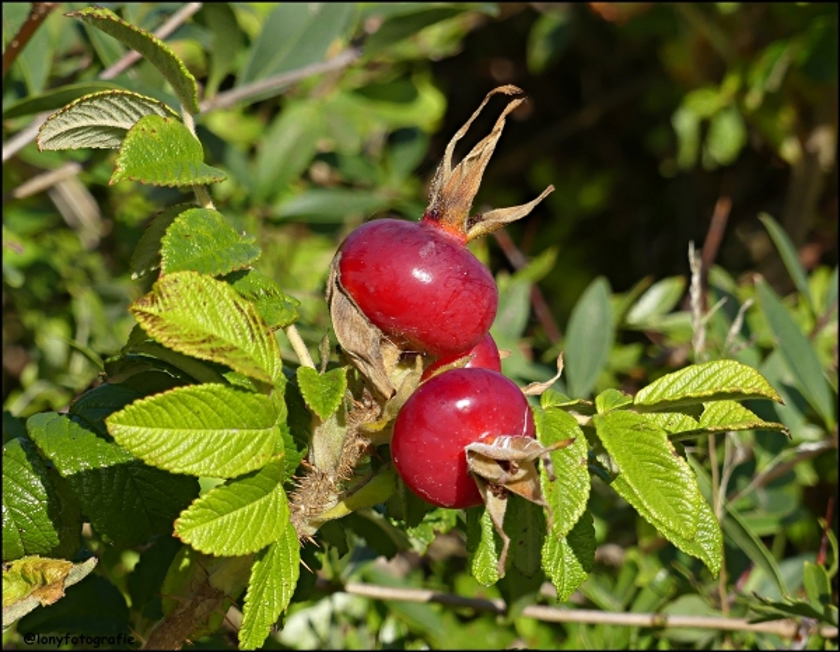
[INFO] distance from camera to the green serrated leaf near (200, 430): 216 millimeters
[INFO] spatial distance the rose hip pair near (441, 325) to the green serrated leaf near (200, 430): 42 millimeters
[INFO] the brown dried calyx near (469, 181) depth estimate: 237 millimeters
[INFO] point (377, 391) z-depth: 237 millimeters
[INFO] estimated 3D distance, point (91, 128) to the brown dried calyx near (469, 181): 62 millimeters
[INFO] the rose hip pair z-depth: 231 millimeters
